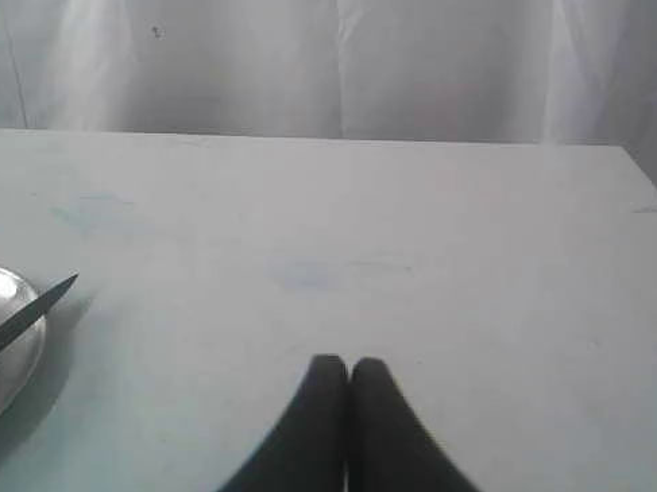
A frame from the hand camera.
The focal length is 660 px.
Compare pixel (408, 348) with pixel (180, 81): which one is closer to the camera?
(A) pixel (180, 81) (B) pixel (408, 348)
(B) pixel (408, 348)
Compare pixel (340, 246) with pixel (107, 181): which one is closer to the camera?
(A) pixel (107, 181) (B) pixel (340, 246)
(B) pixel (340, 246)
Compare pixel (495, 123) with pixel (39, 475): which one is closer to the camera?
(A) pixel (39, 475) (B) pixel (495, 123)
(A) pixel (39, 475)
